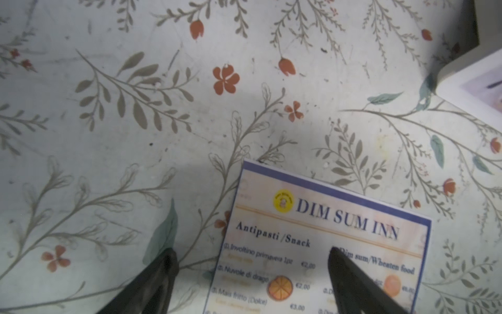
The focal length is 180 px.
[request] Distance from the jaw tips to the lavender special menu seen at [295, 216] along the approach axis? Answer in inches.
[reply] approximately 0.8 inches
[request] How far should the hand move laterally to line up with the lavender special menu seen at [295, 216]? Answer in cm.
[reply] right: 2.8 centimetres
